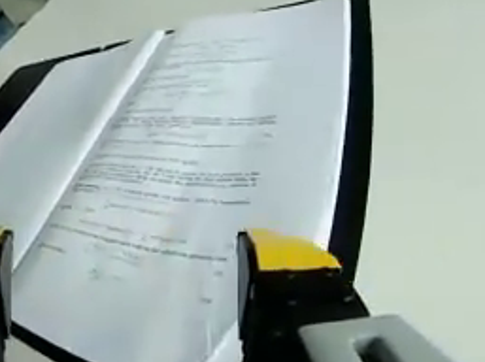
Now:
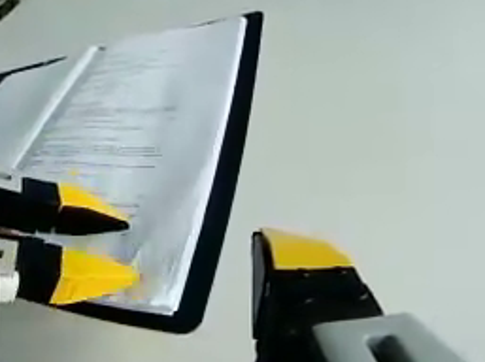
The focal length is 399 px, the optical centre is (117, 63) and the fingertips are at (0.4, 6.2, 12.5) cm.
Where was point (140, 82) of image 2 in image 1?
[224, 75]
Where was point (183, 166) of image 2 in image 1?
[295, 181]
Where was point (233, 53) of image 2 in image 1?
[340, 42]
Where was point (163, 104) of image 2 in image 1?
[258, 106]
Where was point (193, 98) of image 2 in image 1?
[297, 98]
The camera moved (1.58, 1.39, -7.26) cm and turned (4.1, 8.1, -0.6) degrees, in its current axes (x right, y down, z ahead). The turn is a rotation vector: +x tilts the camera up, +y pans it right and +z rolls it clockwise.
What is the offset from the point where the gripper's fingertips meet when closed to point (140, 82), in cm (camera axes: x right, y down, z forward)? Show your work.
Match in image 1: (224, 75)
Lens distortion: too large to triangulate
Depth by eye ≈ 37.2 cm
Right of the camera = (x − centre x) × depth ÷ focal length = (140 − 117) × 37.2 ÷ 399 = 2.1 cm
Down from the camera = (y − centre y) × depth ÷ focal length = (82 − 63) × 37.2 ÷ 399 = 1.8 cm
Offset = (right, down, depth) − fingertips = (2.1, 1.8, 37.2) − (0.4, 6.2, 12.5) = (1.7, -4.4, 24.7) cm
Between the fingers? no
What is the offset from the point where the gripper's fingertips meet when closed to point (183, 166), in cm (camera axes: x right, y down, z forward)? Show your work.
Match in image 1: (295, 181)
Lens distortion: too large to triangulate
Depth by eye ≈ 25.6 cm
Right of the camera ≈ 4.4 cm
Down from the camera ≈ 6.9 cm
Offset = (right, down, depth) − fingertips = (4.4, 6.9, 25.6) − (0.4, 6.2, 12.5) = (4.0, 0.7, 13.1) cm
Between the fingers? no
